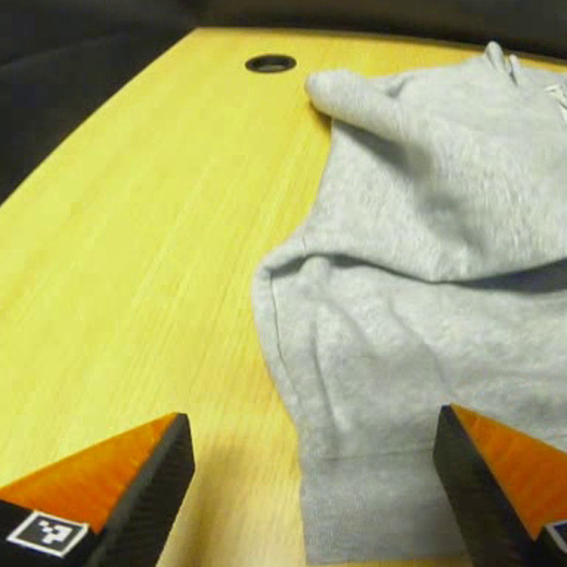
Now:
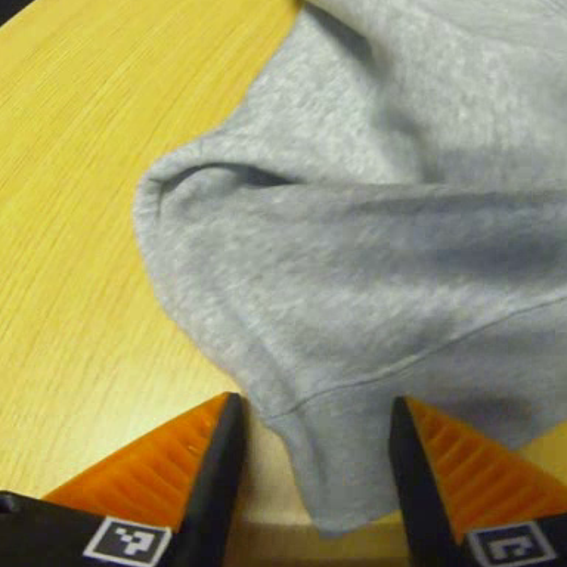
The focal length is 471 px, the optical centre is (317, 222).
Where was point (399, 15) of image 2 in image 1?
[426, 122]
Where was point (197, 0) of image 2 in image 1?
[236, 124]
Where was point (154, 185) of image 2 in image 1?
[268, 266]
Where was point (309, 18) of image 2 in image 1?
[344, 135]
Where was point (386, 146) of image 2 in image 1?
[430, 224]
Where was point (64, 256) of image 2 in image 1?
[194, 329]
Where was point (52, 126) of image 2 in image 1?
[145, 230]
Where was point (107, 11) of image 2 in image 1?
[157, 134]
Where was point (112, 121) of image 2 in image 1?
[203, 224]
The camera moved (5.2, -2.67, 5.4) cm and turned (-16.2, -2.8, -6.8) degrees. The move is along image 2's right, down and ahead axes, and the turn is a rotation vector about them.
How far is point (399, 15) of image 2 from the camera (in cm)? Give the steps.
Same point in image 1: (426, 122)
Lens distortion: too large to triangulate
Depth by eye ~ 17.5 cm
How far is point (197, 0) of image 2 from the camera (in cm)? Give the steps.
Same point in image 1: (236, 124)
Lens distortion: too large to triangulate
Depth by eye ~ 29.2 cm
